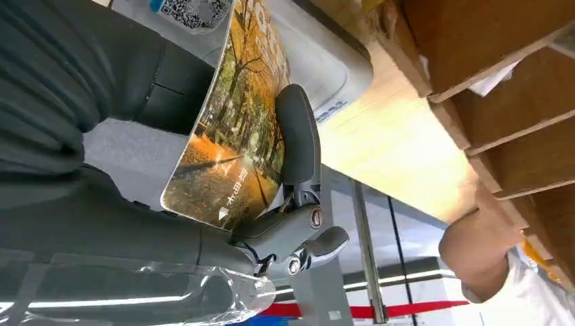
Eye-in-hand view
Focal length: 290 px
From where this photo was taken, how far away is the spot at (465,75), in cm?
9.0 cm
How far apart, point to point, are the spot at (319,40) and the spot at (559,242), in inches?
6.4 in
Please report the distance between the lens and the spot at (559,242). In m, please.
0.154 m
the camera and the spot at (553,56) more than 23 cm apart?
No
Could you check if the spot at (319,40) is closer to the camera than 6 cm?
No
